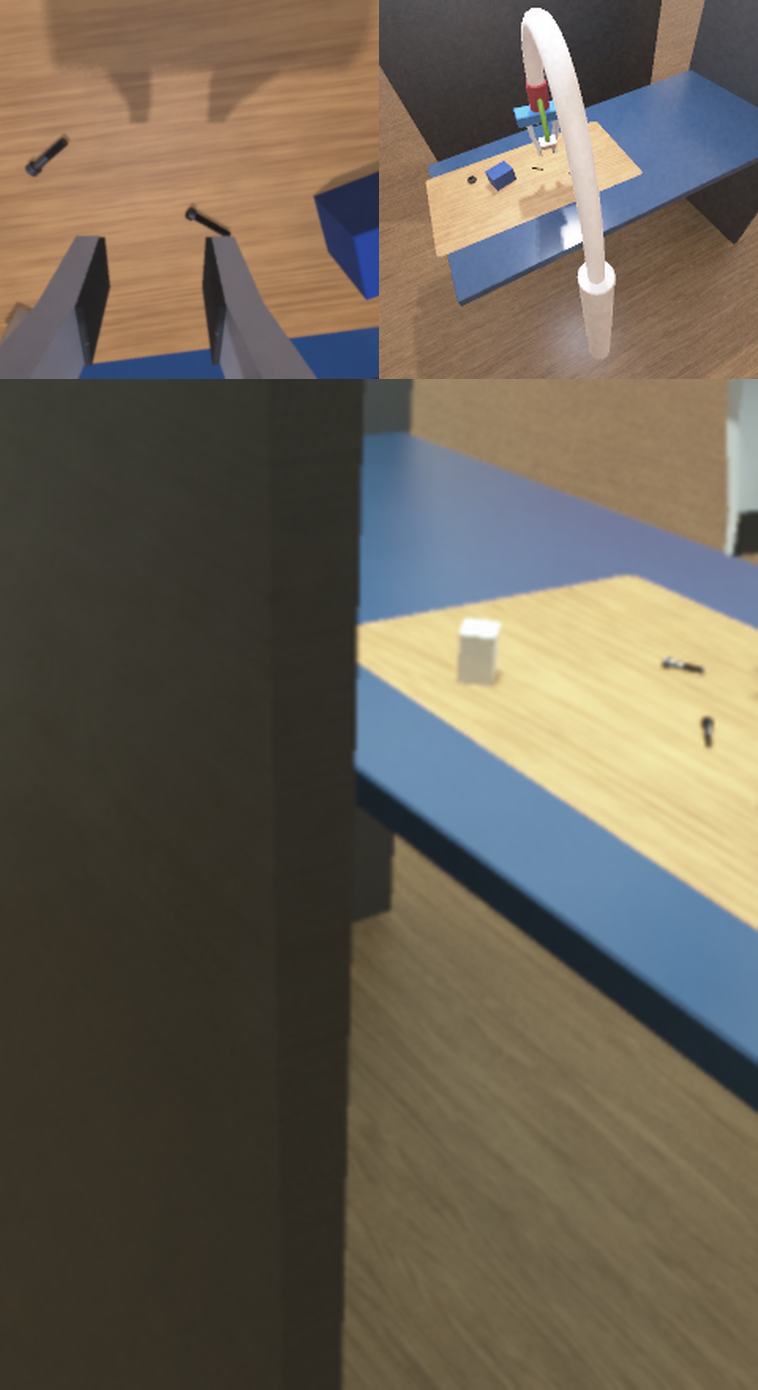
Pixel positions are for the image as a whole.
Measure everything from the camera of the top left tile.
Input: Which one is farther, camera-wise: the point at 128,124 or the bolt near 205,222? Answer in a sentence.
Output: In terms of distance to the camera, between the point at 128,124 and the bolt near 205,222 the larger belongs to the bolt near 205,222.
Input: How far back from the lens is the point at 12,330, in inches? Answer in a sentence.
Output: The point at 12,330 has a depth from the camera of 9.2 inches.
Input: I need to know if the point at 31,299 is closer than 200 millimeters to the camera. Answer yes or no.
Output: No.
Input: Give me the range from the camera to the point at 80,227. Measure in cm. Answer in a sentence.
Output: The point at 80,227 is at a depth of 22.3 centimeters.
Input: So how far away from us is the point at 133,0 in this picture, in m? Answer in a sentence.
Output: The point at 133,0 appears at a camera distance of 0.164 meters.
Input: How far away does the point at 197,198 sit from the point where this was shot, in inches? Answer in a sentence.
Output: From the lens, the point at 197,198 is about 8.7 inches away.
